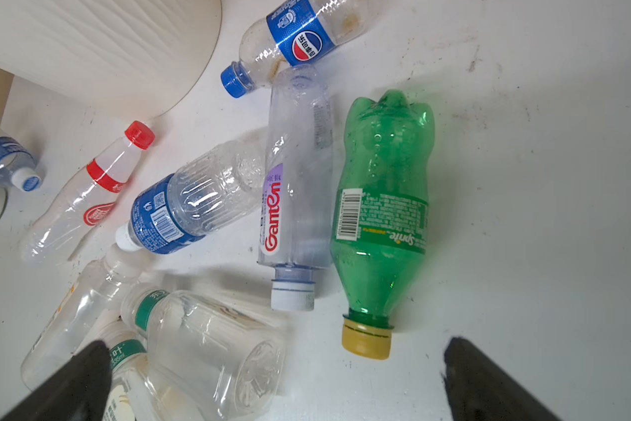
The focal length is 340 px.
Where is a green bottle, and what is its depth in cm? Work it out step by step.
Location: (378, 245)
Opposite edges: (334, 219), (425, 228)
Apparent span = sqrt((425 - 334)^2 + (228 - 219)^2) = 91 px
Real span: about 5.7 cm
Distance = focal length * real span / apparent span = 340 * 5.7 / 91 = 21.3 cm
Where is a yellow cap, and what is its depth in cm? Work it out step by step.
Location: (365, 339)
Opposite edges: (342, 334), (390, 346)
Apparent span = sqrt((390 - 342)^2 + (346 - 334)^2) = 49 px
Real span: about 2.8 cm
Distance = focal length * real span / apparent span = 340 * 2.8 / 49 = 19.4 cm
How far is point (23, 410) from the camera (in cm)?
6.9
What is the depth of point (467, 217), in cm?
23.2
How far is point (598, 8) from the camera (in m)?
0.230
